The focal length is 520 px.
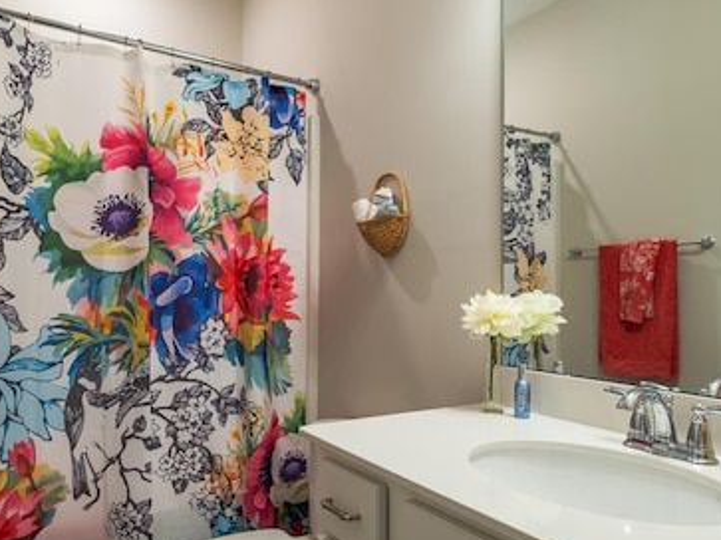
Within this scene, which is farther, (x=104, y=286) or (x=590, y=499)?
(x=104, y=286)

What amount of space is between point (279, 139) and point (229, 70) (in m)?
0.29

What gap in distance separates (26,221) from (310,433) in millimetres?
1062

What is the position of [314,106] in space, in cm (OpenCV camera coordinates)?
(-19, -62, 200)

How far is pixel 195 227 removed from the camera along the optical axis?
1.68 m

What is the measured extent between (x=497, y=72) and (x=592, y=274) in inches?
22.3

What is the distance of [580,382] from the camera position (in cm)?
116

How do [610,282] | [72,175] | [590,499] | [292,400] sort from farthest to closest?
[292,400]
[72,175]
[610,282]
[590,499]

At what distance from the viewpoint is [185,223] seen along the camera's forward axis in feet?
5.44

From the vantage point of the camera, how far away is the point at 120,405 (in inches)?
60.1

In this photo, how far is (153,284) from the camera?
160 centimetres

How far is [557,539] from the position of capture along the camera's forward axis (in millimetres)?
602

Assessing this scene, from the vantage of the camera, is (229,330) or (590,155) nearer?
(590,155)

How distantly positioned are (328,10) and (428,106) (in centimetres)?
71

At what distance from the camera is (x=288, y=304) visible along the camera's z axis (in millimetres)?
1870

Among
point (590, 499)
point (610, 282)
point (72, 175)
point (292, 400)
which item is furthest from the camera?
point (292, 400)

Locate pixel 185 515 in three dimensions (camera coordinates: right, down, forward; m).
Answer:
(-0.58, 0.80, 1.61)

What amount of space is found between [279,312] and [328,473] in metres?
0.92

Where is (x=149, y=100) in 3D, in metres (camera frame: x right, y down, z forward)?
(-0.69, -0.55, 1.66)

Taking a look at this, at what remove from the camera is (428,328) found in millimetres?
1516

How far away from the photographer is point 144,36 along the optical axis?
2274 mm

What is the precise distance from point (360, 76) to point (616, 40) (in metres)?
0.86

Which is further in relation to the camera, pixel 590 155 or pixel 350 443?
pixel 590 155
